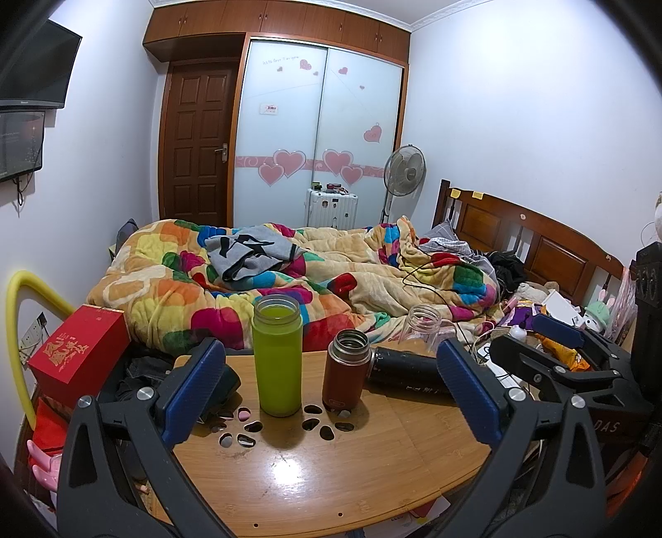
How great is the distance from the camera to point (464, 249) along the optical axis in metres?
0.980

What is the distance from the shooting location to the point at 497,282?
913mm

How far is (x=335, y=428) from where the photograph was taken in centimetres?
32.2

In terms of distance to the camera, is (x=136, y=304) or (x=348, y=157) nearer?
(x=136, y=304)

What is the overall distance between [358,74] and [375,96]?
27.9 cm

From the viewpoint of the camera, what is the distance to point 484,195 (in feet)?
4.485

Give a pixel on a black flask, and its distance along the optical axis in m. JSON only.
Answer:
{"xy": [408, 370], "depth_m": 0.382}

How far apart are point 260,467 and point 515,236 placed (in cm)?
155.7

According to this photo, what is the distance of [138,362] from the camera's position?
488 millimetres

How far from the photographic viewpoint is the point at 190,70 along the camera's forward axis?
182.3 cm

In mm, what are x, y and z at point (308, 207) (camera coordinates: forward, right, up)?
(1997, -182, 477)

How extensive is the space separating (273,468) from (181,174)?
2909 millimetres

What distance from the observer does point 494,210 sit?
51.26 inches

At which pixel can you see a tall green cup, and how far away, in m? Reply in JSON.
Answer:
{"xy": [277, 356], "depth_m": 0.284}

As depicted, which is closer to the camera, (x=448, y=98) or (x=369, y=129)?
(x=448, y=98)

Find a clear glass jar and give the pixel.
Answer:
(422, 327)

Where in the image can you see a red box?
(79, 351)

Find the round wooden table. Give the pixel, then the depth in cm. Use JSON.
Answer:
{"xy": [313, 475], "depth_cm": 24.5}

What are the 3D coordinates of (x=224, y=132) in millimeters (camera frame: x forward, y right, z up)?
(2280, -1148, 1451)

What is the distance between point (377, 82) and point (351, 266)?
2.060 meters

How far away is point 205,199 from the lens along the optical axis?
2.523m

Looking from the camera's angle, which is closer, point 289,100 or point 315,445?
point 315,445

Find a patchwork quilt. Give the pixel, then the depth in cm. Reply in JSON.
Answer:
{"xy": [289, 281], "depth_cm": 81.2}
